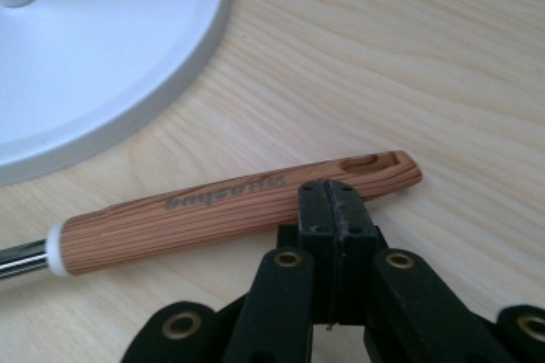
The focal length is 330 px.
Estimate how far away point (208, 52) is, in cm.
15.7
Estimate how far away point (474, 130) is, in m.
0.137
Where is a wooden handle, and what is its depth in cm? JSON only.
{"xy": [236, 204], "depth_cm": 11.0}
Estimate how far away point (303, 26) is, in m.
0.167
